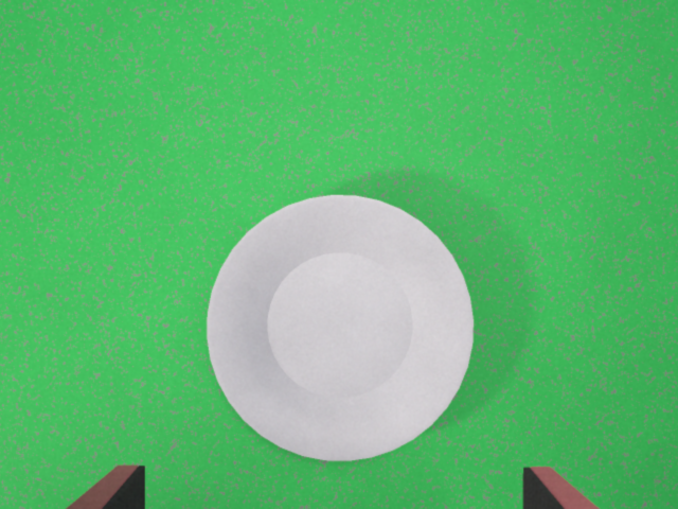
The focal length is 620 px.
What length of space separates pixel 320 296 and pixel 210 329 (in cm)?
7.6

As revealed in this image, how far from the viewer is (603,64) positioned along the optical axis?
0.426 metres

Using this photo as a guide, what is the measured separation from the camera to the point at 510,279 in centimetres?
42.9

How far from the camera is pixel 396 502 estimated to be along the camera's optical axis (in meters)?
0.433

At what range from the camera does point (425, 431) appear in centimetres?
43.1

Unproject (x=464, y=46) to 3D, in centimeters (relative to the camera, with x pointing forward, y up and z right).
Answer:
(42.5, 14.2, 8.5)

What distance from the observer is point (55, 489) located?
43.0cm

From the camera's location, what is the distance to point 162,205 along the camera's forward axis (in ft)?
1.396

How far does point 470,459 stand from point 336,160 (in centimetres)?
22.6

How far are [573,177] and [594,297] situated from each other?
84 millimetres

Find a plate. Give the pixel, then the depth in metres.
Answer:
(340, 328), 0.425 metres

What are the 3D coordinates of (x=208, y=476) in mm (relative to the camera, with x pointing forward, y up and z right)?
(431, -153, -90)

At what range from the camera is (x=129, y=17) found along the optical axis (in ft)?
1.385

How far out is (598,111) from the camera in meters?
0.427

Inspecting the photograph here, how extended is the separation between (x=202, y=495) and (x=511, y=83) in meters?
0.353
